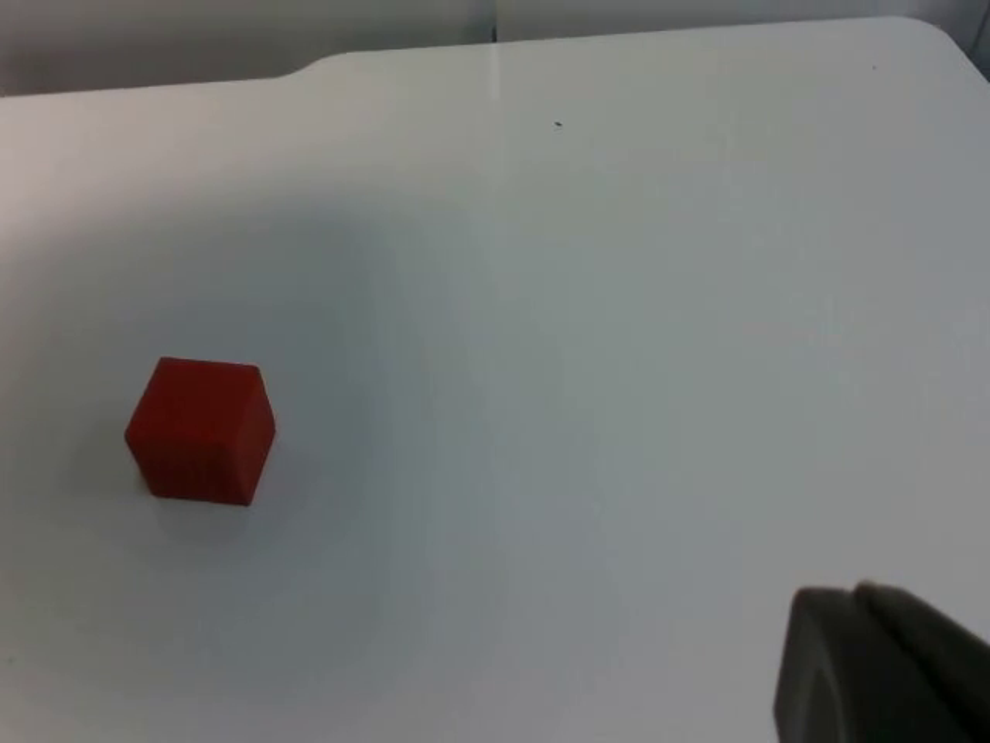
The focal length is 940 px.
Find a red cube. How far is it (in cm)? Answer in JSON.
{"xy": [201, 432], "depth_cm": 42.2}
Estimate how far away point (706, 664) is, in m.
0.40
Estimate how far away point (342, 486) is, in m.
0.47
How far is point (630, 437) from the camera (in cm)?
48.2
